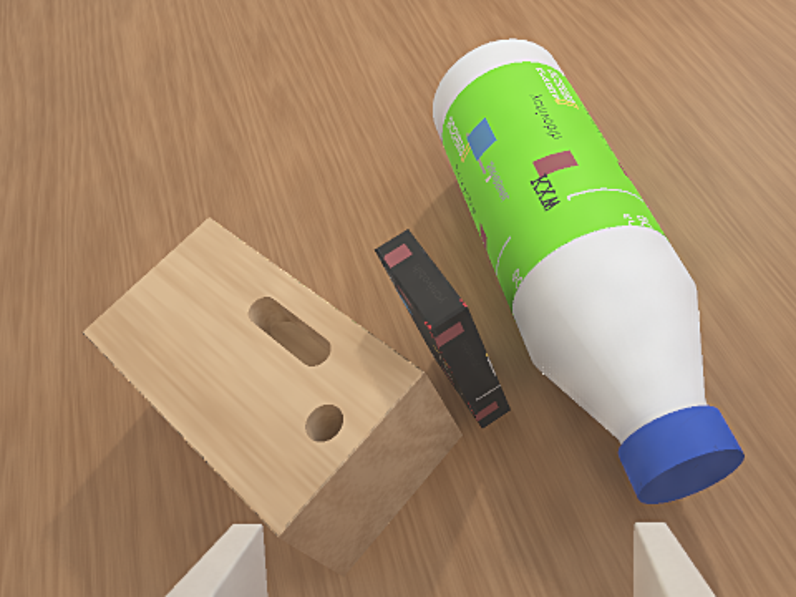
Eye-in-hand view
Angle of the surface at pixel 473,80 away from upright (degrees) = 70
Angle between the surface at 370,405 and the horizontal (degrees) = 0
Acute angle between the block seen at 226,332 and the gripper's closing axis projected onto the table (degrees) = 41
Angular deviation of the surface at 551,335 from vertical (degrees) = 34
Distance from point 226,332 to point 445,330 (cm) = 8.0
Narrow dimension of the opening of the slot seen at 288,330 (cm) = 1.0
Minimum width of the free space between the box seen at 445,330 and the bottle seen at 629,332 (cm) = 1.2
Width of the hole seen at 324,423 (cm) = 1.1
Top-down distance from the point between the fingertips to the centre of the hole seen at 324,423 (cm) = 6.8
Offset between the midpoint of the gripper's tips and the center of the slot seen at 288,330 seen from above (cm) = 10.4
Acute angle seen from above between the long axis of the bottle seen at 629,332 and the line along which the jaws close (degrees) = 73
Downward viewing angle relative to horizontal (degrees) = 52
